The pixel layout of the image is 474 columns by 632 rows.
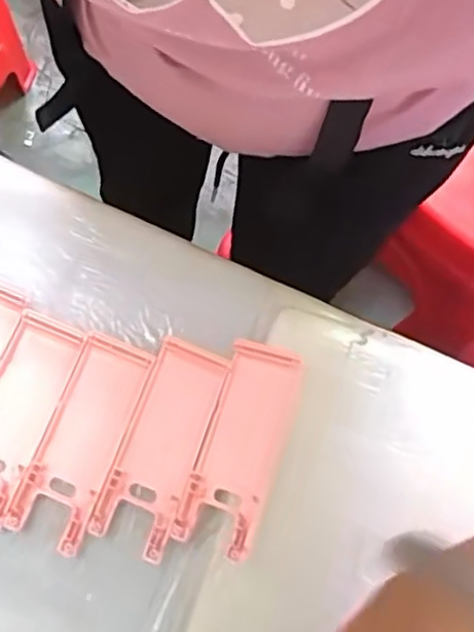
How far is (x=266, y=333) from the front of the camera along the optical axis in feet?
1.34

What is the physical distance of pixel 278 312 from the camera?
41.7 cm

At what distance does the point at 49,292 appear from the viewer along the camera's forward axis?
396mm

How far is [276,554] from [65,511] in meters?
0.10

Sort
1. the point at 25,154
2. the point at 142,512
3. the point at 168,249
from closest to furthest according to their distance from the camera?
the point at 142,512
the point at 168,249
the point at 25,154

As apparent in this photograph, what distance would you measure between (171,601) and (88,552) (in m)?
0.05

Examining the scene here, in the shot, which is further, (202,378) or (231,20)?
(202,378)

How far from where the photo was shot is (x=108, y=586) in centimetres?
36.6

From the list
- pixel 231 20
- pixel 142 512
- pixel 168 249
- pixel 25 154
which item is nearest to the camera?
pixel 231 20

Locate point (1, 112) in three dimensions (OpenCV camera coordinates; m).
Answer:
(-0.437, -0.375, 1.224)

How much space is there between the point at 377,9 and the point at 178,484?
0.818ft

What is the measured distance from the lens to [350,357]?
16.14 inches

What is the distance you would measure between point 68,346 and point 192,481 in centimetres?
9.6

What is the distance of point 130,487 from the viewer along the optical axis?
1.234ft

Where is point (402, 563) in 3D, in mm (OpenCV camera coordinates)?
(61, 92, 298)

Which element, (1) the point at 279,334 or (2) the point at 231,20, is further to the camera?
(1) the point at 279,334

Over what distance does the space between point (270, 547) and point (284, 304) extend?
0.13 metres

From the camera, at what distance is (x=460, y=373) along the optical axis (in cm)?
42.4

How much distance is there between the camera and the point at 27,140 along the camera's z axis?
122.6cm

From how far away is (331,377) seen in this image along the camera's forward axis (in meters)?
0.40

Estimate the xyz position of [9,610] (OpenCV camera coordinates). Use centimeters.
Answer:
(-11.0, 13.9, 35.3)

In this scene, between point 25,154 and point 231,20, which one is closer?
point 231,20

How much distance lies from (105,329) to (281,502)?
0.13m
